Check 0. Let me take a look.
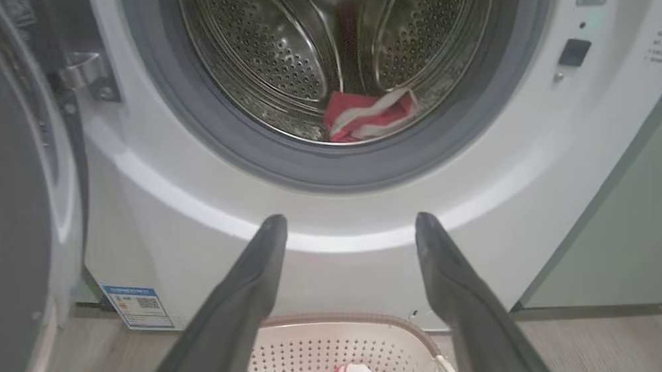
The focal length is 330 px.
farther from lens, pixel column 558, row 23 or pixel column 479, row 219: Pixel column 479, row 219
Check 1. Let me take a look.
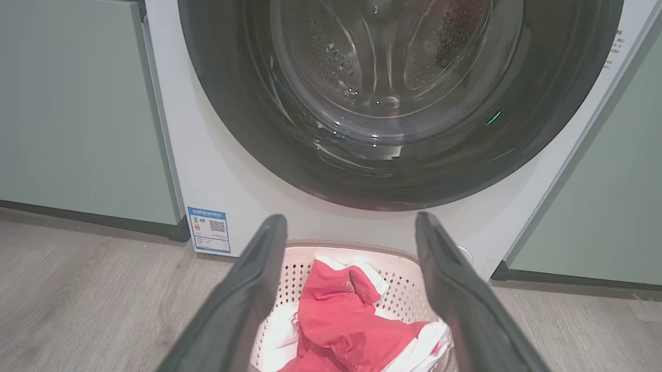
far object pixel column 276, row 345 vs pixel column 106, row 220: Pixel column 106, row 220
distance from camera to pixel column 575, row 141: 18 in
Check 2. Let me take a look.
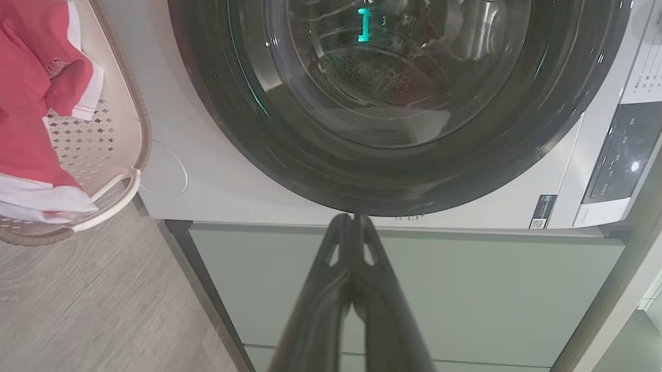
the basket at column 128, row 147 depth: 19 in
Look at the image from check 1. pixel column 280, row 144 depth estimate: 19 in
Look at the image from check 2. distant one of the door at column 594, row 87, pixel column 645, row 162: Pixel column 645, row 162
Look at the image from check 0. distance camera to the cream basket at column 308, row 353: 17 in
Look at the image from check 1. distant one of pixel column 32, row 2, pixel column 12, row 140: Pixel column 12, row 140
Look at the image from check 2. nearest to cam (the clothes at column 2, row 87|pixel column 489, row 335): The clothes at column 2, row 87
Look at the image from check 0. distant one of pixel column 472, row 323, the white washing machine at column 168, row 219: The white washing machine at column 168, row 219
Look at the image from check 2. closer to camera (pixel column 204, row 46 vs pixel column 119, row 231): Pixel column 204, row 46
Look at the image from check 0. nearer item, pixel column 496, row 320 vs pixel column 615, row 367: Pixel column 496, row 320
